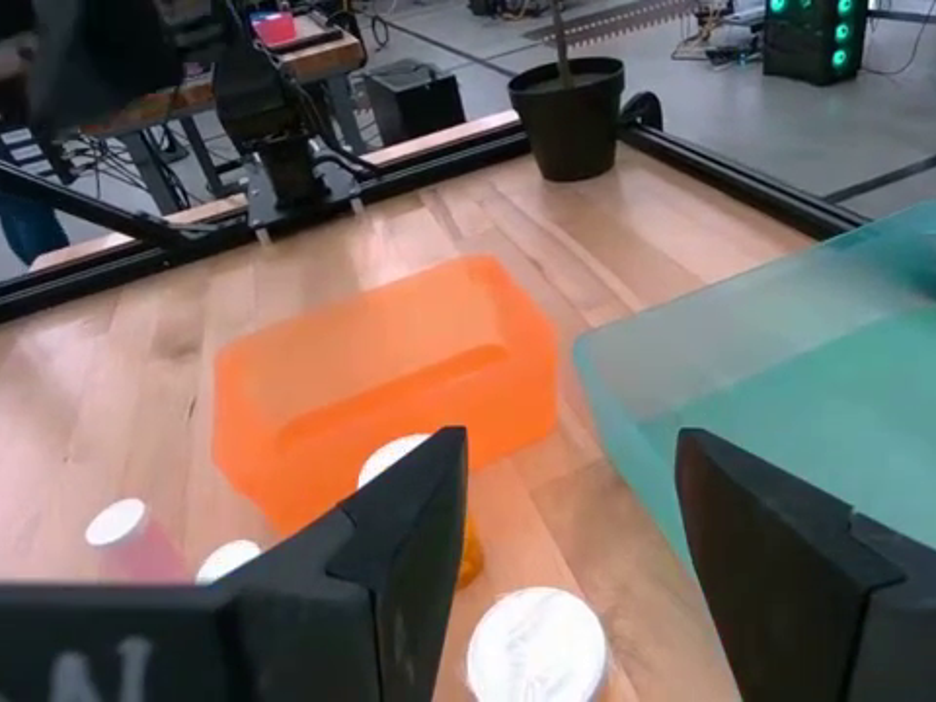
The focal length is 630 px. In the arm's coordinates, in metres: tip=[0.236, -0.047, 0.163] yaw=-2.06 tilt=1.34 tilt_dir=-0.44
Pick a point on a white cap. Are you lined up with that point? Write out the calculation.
White cap: pixel (539, 636)
Where the gripper would land if lowered vertically: below the image
Error right in the image: about -0.027 m
Error up in the image: about 0.036 m
Image right, in the arm's axes = (cos(yaw), sin(yaw)) = (cos(-2.06), sin(-2.06)) = (-0.470, -0.883)
Image up, in the arm's axes = (-sin(yaw), cos(yaw)) = (0.883, -0.470)
Move = error right * image right + error up * image up = -0.027 * (-0.470, -0.883) + 0.036 * (0.883, -0.470) = (0.044, 0.007) m
New position = tip + move = (0.236, -0.047) + (0.044, 0.007) = (0.280, -0.040) m
Length of the move = sqrt(0.044^2 + 0.007^2) = 0.045 m
Lined up (within 0.02 m)? 0.045 >= 0.02, so no
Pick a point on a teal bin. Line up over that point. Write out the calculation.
Teal bin: pixel (907, 361)
Where the gripper would land if lowered vertically: below the image
Error right in the image: about 0.180 m
Error up in the image: about 0.211 m
Image right, in the arm's axes = (cos(yaw), sin(yaw)) = (cos(-2.06), sin(-2.06)) = (-0.470, -0.883)
Image up, in the arm's axes = (-sin(yaw), cos(yaw)) = (0.883, -0.470)
Move = error right * image right + error up * image up = 0.180 * (-0.470, -0.883) + 0.211 * (0.883, -0.470) = (0.102, -0.258) m
New position = tip + move = (0.236, -0.047) + (0.102, -0.258) = (0.338, -0.305) m
Length of the move = sqrt(0.102^2 + (-0.258)^2) = 0.277 m
Already lined up (within 0.02 m)? 0.277 >= 0.02, so no
